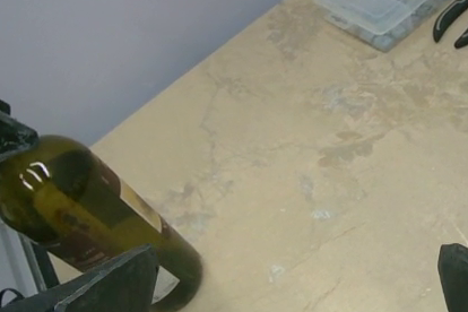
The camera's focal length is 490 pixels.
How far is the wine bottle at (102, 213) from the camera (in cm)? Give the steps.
Physical size ≈ 6.9 cm
Opposite edges: (71, 264), (123, 182)
Size in pixels = sqrt((123 - 71)^2 + (264 - 182)^2) = 97 px
Depth = focal length * physical size / size in pixels = 490 * 6.9 / 97 = 34.9 cm
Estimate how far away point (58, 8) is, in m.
0.586
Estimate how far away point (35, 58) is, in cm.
59.8
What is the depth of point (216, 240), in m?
0.498
